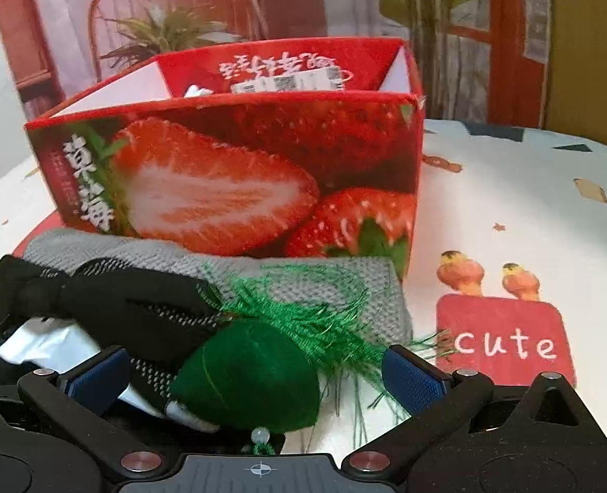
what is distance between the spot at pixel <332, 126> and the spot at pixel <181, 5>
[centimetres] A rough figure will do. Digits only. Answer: 63
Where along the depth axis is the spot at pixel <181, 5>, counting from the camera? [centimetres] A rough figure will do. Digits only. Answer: 62
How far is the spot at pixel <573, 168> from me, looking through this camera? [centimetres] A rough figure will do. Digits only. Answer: 40
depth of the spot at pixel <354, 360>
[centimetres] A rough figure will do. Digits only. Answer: 21
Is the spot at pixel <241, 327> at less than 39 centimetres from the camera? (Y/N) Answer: Y
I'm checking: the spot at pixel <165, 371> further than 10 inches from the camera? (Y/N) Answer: N
